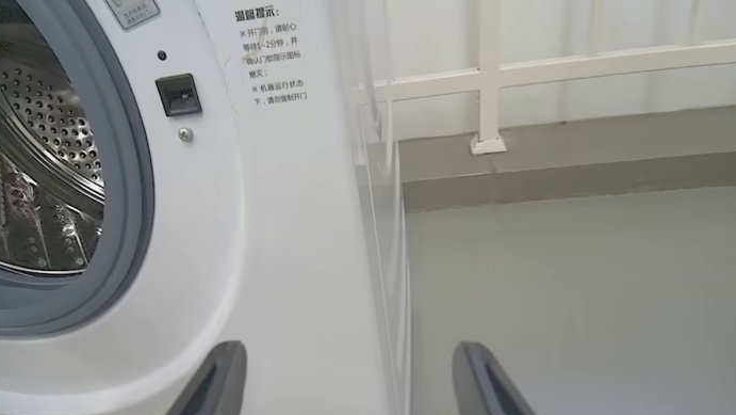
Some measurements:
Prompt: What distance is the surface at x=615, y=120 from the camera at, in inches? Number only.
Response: 47.2

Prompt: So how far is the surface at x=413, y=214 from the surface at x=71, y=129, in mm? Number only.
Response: 665

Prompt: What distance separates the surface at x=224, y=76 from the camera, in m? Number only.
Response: 0.276

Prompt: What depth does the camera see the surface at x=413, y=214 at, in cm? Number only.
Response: 110.1

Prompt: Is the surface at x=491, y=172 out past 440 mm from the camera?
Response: yes

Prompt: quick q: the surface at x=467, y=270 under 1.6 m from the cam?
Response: yes

